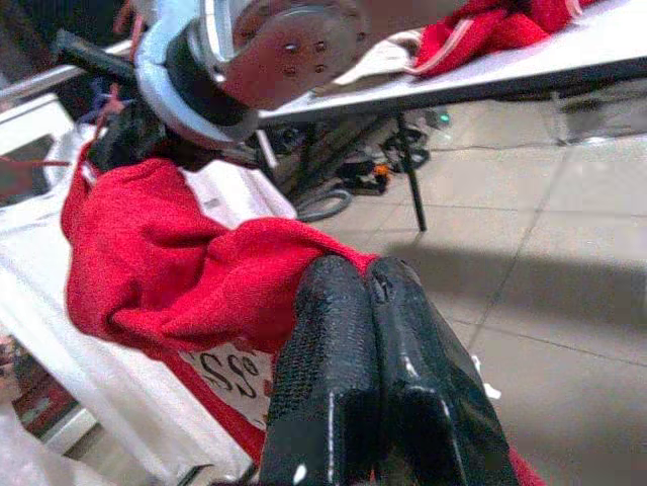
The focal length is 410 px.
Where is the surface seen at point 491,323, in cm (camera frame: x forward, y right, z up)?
(98.9, 39.7, -19.4)

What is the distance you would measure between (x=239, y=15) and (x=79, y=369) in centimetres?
75.8

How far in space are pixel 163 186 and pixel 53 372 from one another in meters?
0.672

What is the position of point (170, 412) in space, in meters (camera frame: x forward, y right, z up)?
(0.779, -0.297, -0.322)

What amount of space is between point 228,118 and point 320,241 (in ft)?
0.480

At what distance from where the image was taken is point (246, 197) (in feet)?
2.569

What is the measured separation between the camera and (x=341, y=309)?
68 mm

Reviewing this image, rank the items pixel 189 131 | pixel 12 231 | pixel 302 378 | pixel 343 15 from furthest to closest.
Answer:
pixel 12 231, pixel 189 131, pixel 343 15, pixel 302 378

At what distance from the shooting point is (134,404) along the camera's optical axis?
783 mm

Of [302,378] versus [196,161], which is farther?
[196,161]

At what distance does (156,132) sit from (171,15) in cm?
5.8

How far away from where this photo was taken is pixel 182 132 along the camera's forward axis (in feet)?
0.687

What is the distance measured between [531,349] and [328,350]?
0.984 m

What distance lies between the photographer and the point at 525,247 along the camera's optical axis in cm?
117.8

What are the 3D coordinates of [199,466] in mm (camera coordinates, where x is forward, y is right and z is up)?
(899, -279, -490)

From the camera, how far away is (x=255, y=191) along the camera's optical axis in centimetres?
78.5

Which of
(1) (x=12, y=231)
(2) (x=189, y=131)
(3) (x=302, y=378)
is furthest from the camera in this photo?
(1) (x=12, y=231)

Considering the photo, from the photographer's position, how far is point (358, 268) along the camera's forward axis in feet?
0.291

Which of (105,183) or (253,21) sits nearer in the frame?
(253,21)

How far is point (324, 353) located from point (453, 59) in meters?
0.554

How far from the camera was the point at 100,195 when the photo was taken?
0.669 ft

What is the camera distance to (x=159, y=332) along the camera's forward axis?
0.522 feet

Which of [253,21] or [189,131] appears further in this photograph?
[189,131]
